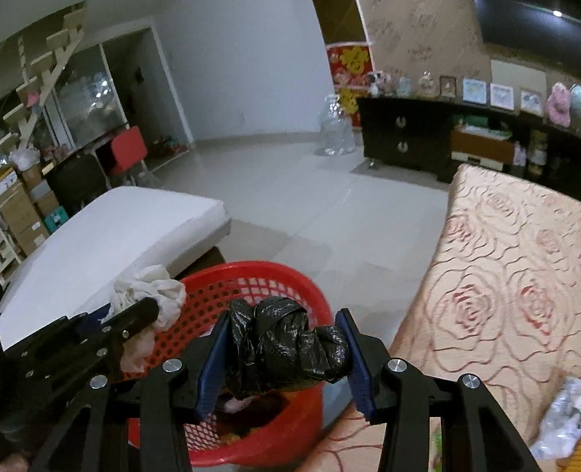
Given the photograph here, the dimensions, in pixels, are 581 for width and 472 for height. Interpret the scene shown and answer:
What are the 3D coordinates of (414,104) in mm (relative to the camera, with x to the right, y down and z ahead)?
(606, -655, 1057)

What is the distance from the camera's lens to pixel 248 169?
1941mm

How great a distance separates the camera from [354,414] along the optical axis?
0.554ft

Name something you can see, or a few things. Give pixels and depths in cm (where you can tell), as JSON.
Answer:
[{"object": "crumpled black bag", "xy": [287, 347], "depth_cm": 9.6}, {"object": "table", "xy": [518, 271]}]

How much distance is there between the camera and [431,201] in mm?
1079

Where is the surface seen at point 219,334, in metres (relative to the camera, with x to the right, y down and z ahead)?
(-0.028, 0.038, 0.094)

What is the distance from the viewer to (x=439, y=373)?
0.176 meters

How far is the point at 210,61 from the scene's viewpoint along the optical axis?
7.323 ft

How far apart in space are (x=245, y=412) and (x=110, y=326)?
19.6 centimetres

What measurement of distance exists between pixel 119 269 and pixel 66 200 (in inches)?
79.72

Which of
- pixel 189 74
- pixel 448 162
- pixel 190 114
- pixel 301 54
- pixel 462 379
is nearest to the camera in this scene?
pixel 462 379

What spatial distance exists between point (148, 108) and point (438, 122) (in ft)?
14.078

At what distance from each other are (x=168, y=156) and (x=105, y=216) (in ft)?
10.901

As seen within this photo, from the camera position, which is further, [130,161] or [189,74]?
[189,74]

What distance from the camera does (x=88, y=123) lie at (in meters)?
2.237

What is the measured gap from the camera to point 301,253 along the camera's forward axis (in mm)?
992

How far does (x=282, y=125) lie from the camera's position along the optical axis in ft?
7.408

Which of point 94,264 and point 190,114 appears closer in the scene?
point 94,264
